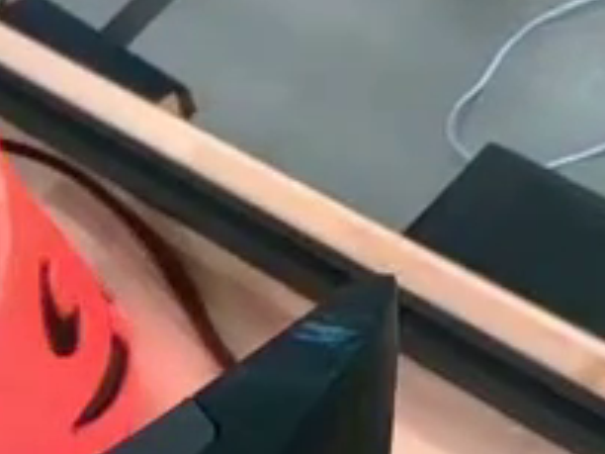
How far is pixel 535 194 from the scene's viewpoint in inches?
31.19

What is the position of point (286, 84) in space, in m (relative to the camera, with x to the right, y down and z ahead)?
(-0.021, -0.228, 1.570)

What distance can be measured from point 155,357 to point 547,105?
1094 millimetres

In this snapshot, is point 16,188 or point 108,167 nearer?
point 16,188

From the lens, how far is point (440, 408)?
14.56 inches

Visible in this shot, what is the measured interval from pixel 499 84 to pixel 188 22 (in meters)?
0.567

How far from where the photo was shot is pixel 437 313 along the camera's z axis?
37.2cm

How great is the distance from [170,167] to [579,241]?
41.6cm

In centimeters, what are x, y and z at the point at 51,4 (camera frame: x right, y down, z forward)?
(-42.9, -39.5, 180.1)

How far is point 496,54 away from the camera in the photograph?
147.2cm

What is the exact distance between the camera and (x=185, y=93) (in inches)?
62.36

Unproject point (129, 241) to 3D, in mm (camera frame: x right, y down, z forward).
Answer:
(-73, 6, 450)

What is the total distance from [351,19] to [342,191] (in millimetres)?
331

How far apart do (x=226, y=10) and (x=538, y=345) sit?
4.618 ft

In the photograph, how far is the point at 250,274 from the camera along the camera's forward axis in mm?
425

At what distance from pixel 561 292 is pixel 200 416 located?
0.700 m

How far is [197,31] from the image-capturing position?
168.2 centimetres

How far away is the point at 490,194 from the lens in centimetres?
80.5

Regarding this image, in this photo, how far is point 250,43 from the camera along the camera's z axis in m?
1.636
